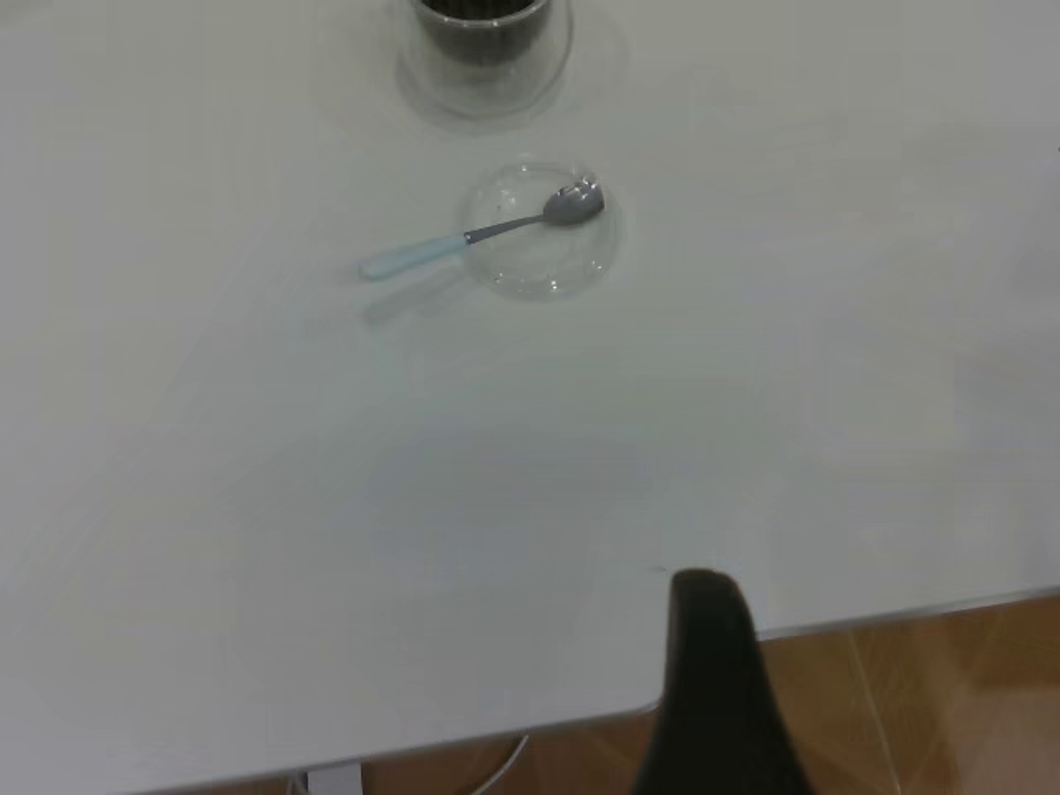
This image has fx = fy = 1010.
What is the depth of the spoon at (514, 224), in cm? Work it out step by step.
True size ≈ 13.7 cm
Edges: (371, 279), (602, 192)
Size in the image = √((602 − 371)² + (279 − 192)²) = 247 px
Distance from the camera = focal length × true size / size in the image = 1010 × 13.7 / 247 = 56.0 cm
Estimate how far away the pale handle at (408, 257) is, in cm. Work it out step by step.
True size ≈ 6.0 cm
Edges: (359, 272), (466, 242)
Size in the image = √((466 − 359)² + (272 − 242)²) = 111 px
Distance from the camera = focal length × true size / size in the image = 1010 × 6.0 / 111 = 54.6 cm
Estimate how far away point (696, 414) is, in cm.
51.5
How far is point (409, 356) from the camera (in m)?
0.529
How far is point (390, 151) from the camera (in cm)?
58.7
